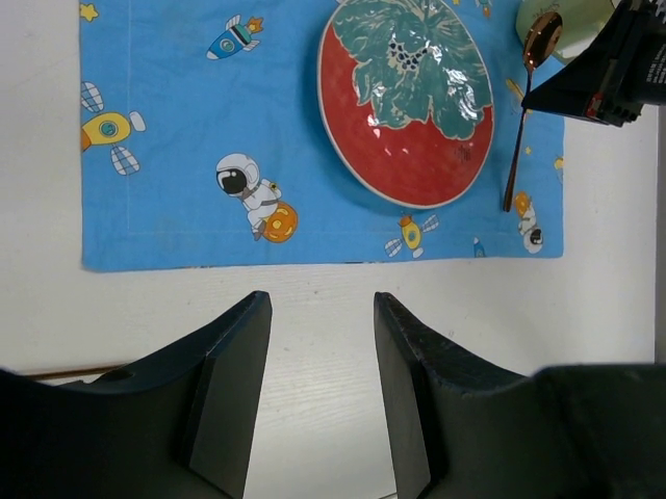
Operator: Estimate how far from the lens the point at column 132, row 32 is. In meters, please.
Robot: 0.292 meters
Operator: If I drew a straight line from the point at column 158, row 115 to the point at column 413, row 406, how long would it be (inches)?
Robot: 11.8 inches
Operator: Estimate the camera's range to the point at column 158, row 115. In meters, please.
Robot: 0.302 meters
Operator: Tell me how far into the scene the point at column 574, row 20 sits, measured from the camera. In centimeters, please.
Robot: 43.2 centimeters
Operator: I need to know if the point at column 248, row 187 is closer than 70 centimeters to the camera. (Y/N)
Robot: Y
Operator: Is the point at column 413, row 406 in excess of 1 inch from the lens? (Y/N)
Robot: Y
